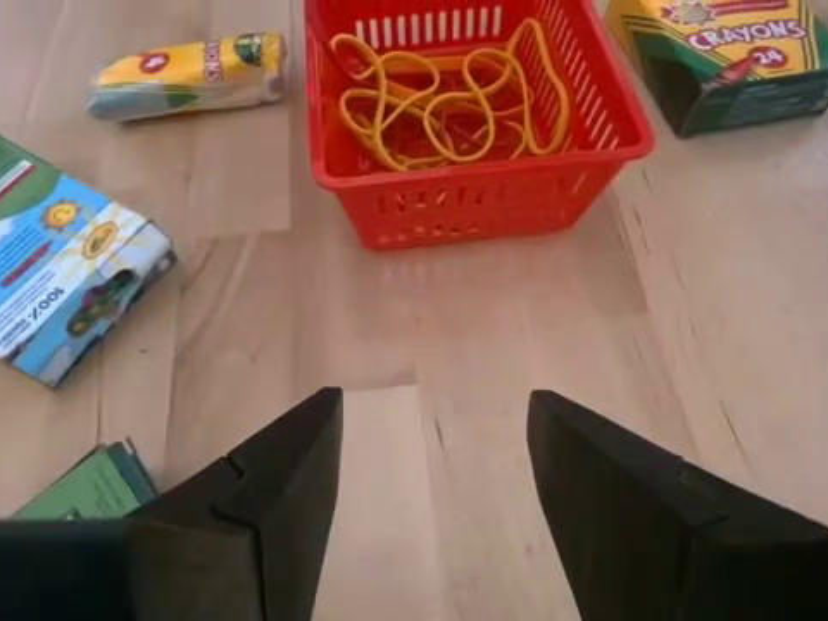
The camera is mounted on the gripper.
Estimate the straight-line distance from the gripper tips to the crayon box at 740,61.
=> about 23.8 centimeters
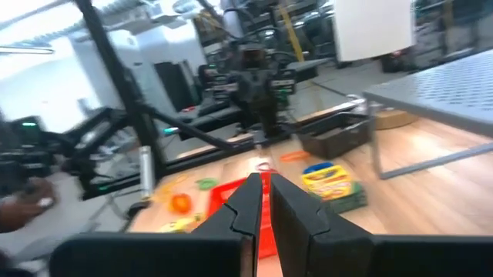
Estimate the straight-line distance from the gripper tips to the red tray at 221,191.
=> about 34.9 centimeters
